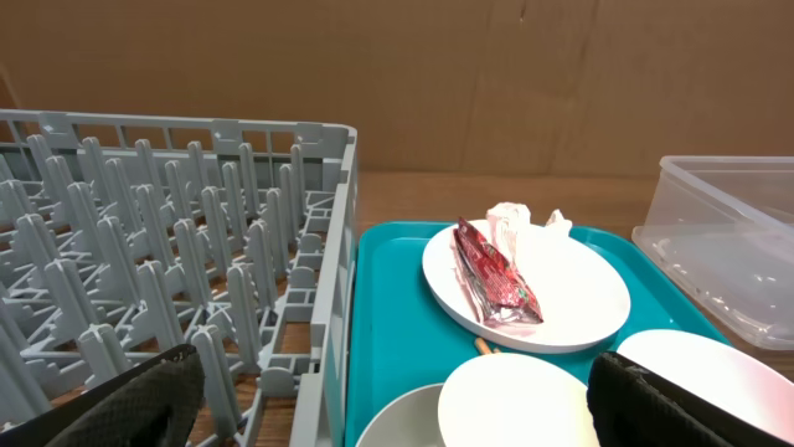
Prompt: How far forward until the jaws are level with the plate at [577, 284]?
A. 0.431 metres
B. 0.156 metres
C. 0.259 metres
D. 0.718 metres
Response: C.

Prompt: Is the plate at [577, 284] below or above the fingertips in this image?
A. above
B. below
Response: A.

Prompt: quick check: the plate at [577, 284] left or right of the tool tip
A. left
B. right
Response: B.

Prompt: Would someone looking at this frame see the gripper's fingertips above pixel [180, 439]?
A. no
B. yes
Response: B.

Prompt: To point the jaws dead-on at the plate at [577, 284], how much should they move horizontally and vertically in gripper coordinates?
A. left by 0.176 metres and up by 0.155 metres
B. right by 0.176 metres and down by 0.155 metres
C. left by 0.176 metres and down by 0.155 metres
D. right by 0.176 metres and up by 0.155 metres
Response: B.

